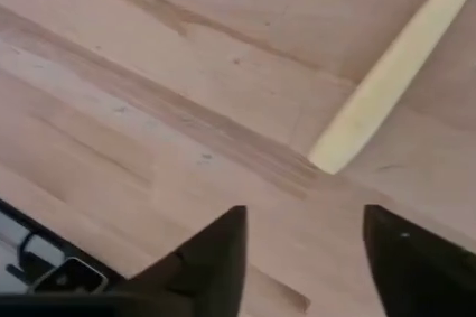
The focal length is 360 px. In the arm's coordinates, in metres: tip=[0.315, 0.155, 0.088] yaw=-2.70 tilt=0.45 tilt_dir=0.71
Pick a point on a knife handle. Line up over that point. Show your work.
Knife handle: at (363, 112)
Spot straight below the gripper: (360, 128)
Gap right in the image ≈ 0.000 m
Gap up in the image ≈ 0.008 m
Image right, in the arm's axes = (cos(yaw), sin(yaw)) = (cos(-2.70), sin(-2.70)) = (-0.904, -0.427)
Image up, in the arm's axes = (-sin(yaw), cos(yaw)) = (0.427, -0.904)
Move = gap right × image right + gap up × image up = 0.000 × (-0.904, -0.427) + 0.008 × (0.427, -0.904) = (0.003, -0.007) m
Target = tip + move = (0.315, 0.155) + (0.003, -0.007) = (0.318, 0.148) m
Distance to move = √(0.003² + (-0.007)²) = 0.008 m
Lined up before the move (within 0.02 m)? 0.008 < 0.02, so yes
